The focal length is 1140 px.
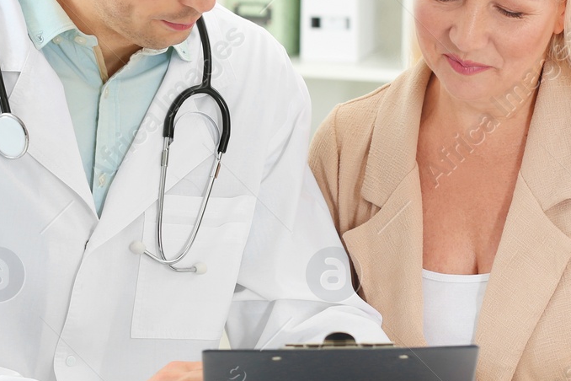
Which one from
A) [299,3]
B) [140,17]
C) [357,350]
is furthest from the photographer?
[299,3]

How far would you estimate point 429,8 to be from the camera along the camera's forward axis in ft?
5.57

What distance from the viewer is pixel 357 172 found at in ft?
5.94

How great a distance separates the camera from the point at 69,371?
1565mm

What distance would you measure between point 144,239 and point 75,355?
18 cm

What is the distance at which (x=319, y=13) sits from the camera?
271 cm

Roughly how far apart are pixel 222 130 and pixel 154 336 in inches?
12.1

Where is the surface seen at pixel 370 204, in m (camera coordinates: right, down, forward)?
(0.13, 0.02, 1.78)

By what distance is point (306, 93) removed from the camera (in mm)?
1772

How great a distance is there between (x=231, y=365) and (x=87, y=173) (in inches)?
24.7

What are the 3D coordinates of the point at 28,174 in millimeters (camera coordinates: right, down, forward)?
(-349, -20, 1533)

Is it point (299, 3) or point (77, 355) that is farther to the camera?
point (299, 3)

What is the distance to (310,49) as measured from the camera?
2.74 m

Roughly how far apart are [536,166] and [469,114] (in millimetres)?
139

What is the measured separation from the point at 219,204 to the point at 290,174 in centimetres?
13

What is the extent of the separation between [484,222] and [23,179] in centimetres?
68

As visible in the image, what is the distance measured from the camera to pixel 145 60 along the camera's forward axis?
163cm

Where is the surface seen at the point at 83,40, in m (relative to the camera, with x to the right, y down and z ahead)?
(-0.28, -0.21, 1.58)

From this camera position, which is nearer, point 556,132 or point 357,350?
point 357,350

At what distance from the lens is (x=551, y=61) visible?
1.77 meters

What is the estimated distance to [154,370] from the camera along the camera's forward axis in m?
1.66

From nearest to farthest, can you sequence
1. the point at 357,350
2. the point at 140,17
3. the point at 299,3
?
the point at 357,350
the point at 140,17
the point at 299,3
